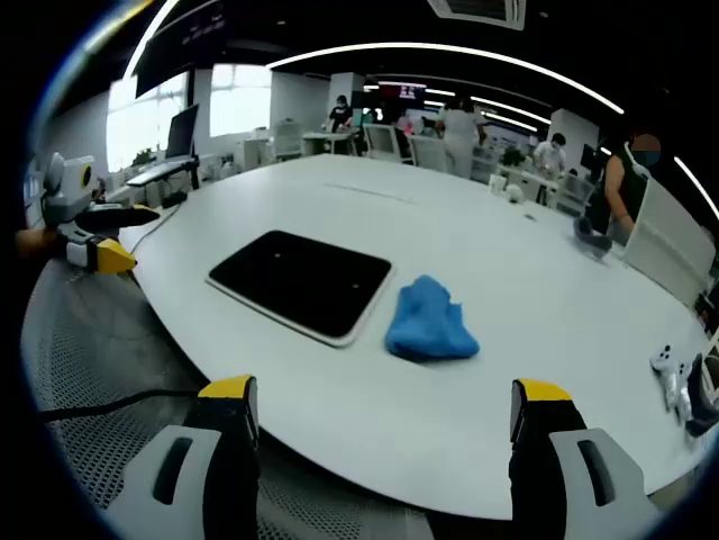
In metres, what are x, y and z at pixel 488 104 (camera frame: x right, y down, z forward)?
(2.522, -3.871, 3.836)

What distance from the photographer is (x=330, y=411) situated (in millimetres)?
161

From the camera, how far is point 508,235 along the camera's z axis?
0.495 meters

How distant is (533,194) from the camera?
7.417 ft

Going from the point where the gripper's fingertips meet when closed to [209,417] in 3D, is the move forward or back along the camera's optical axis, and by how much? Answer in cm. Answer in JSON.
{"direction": "back", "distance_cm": 6.8}

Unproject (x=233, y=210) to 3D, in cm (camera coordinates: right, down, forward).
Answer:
(-33.1, -15.3, 46.6)

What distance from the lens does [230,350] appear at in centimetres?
19.0

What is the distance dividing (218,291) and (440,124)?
8.502 ft

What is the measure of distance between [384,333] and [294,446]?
0.138m

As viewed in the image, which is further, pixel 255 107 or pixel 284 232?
pixel 255 107

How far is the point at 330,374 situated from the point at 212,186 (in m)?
0.830

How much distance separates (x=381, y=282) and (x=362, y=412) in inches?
6.38

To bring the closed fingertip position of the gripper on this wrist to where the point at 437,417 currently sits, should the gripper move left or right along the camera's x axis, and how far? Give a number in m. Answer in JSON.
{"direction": "right", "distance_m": 0.038}

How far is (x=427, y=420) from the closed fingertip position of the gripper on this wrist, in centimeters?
7.3

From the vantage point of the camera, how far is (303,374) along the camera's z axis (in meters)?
0.185

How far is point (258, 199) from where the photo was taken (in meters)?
0.527

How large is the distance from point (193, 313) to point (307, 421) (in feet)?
0.611

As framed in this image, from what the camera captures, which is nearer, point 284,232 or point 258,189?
point 284,232

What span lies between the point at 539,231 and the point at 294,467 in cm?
76.1

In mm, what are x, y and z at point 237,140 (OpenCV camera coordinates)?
(-3030, -3002, 3930)

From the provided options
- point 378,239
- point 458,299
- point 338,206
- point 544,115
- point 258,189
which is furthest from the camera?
point 544,115

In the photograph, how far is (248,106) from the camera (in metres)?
3.778

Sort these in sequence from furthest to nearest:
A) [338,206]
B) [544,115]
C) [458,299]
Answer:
[544,115]
[338,206]
[458,299]

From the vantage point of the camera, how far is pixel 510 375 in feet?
0.643

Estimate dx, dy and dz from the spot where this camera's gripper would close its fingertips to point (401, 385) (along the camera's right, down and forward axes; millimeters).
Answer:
(11, 37, 59)

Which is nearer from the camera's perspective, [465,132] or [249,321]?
[249,321]

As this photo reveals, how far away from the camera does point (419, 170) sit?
1.030 metres
